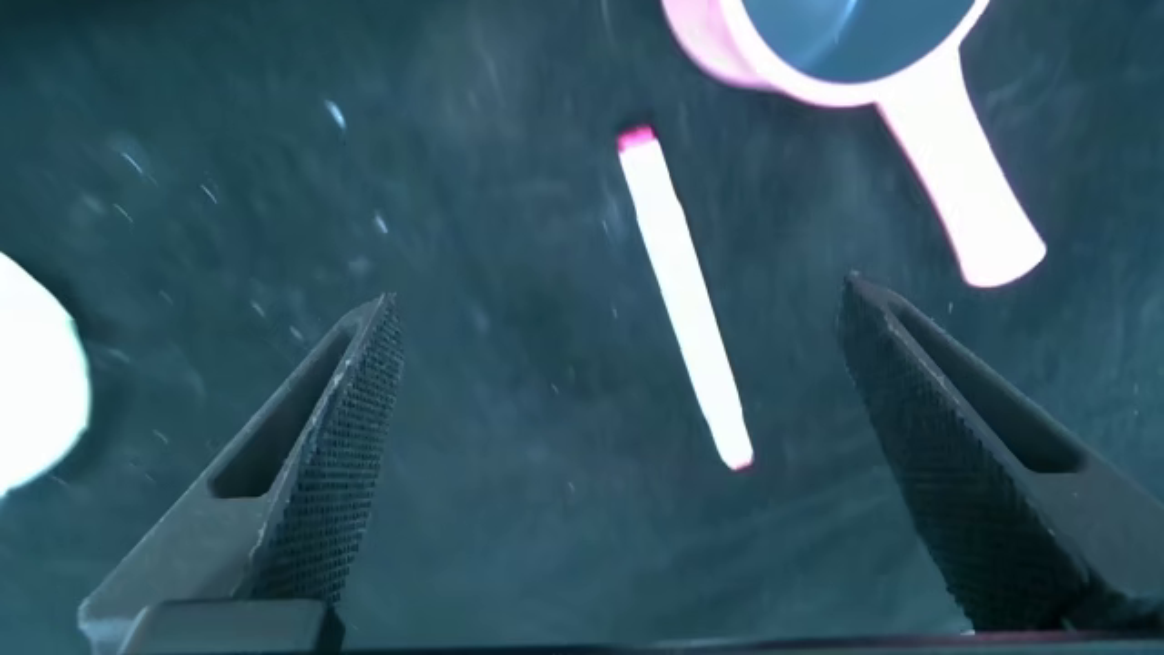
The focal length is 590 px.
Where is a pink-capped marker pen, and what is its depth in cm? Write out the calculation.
Location: (682, 290)
Edge pixels: (666, 305), (708, 293)
Size in the image = sqrt((708 - 666)^2 + (305 - 293)^2) = 44 px
Physical size ≈ 1.7 cm
Distance from the camera = focal length * physical size / size in the image = 590 * 1.7 / 44 = 22.8 cm
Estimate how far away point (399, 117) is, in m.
0.185
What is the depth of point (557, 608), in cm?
27.8
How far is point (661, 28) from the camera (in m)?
0.191
